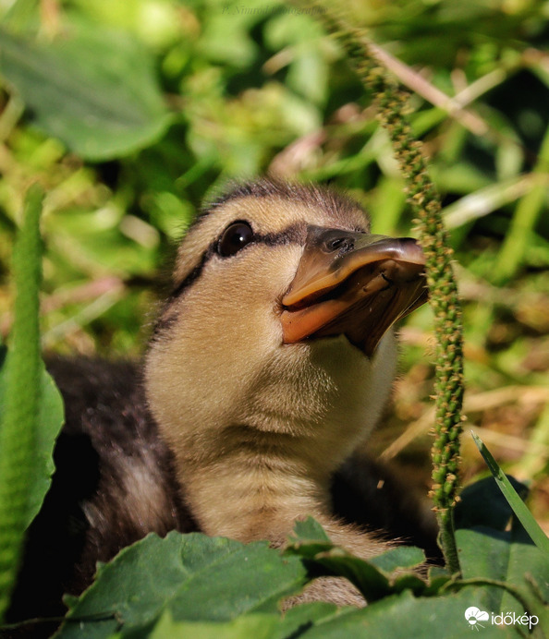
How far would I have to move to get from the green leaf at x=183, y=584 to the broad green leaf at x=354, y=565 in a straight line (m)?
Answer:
0.023 m
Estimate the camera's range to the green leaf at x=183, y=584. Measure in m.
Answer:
0.169 m
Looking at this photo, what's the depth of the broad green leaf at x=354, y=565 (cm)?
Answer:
16.3 cm
